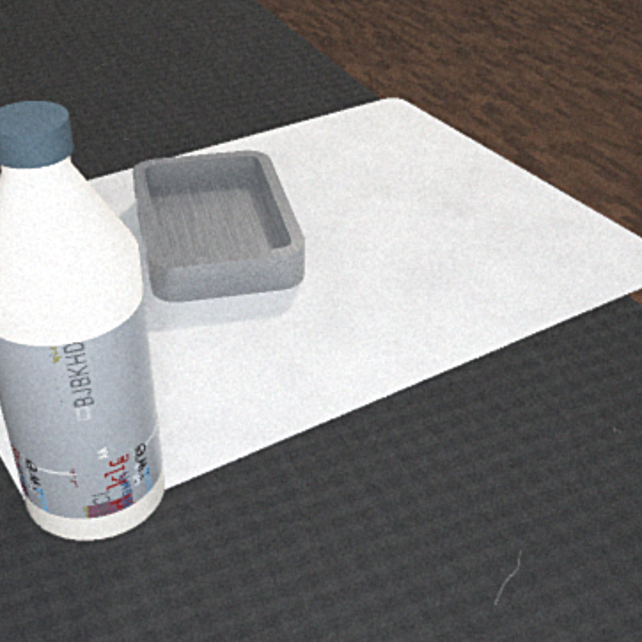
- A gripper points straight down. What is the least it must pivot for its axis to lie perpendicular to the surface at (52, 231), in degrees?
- 61 degrees
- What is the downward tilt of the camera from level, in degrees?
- 36 degrees
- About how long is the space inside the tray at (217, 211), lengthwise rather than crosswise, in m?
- 0.128 m
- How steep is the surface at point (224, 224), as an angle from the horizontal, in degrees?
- 0 degrees
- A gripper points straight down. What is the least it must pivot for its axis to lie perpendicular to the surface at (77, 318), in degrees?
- 90 degrees
